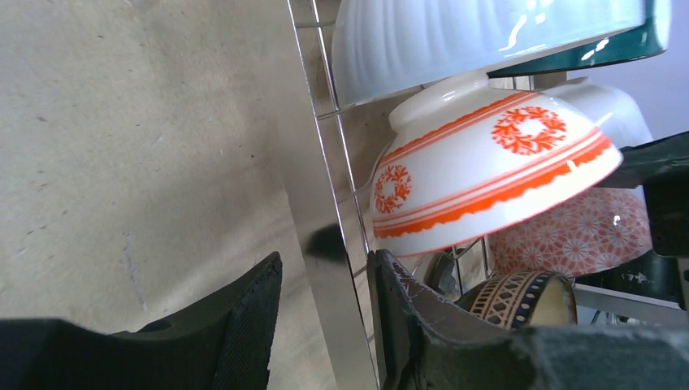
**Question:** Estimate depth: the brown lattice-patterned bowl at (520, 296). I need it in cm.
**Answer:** About 18.0 cm.

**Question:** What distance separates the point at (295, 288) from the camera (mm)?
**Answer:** 205 mm or so.

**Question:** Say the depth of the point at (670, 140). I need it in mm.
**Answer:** It's 146 mm away.

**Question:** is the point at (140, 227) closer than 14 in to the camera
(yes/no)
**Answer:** yes

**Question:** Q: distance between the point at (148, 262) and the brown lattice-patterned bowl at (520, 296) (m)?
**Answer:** It's about 0.180 m.

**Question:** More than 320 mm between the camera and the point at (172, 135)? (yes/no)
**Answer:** no

